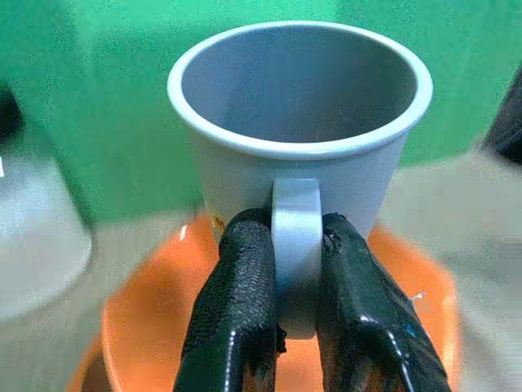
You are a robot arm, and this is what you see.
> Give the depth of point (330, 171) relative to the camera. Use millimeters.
The depth is 82 mm.
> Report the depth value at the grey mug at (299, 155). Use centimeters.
About 7.7 cm.
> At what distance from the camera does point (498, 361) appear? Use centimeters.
Roughly 23.4 cm.
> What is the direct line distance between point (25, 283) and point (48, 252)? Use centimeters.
About 2.4 cm apart.
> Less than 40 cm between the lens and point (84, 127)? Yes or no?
Yes
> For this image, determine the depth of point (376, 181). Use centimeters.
It's 9.4 cm away.
